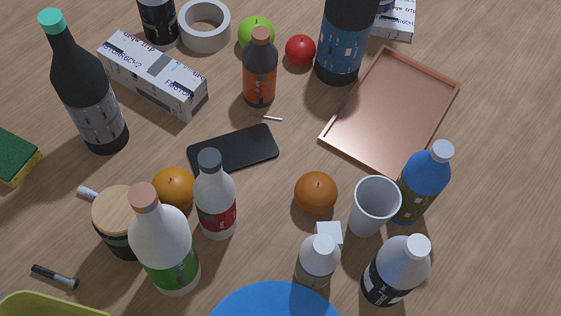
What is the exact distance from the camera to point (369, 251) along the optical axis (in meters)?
0.840

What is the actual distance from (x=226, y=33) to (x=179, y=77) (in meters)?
0.163

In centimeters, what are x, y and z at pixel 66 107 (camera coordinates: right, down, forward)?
(-32.5, -7.6, 77.7)

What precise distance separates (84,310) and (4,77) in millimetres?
503

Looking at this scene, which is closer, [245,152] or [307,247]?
[307,247]

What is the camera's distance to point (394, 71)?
1012 millimetres

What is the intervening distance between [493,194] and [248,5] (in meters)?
0.610

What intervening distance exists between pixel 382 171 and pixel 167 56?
0.431 meters

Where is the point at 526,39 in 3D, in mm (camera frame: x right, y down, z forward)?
(515, -247, 1075)

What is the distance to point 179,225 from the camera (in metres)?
0.624

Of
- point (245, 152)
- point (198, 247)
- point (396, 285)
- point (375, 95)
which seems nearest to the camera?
point (396, 285)

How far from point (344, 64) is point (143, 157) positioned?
15.50 inches

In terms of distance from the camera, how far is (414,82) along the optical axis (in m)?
1.003

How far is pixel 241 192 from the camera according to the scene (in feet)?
2.875

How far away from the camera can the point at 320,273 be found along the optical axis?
721 mm

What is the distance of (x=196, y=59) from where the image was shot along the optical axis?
1.004 meters

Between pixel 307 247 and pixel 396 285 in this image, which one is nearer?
pixel 396 285

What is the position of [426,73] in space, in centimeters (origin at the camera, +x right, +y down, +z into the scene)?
(28.9, -16.8, 101.5)

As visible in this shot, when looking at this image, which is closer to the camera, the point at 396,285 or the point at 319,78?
the point at 396,285

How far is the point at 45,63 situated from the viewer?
979mm

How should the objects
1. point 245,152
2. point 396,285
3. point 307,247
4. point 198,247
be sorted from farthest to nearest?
point 245,152 → point 198,247 → point 307,247 → point 396,285

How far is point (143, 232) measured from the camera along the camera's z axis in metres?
0.595

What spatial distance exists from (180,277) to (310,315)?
8.22 inches
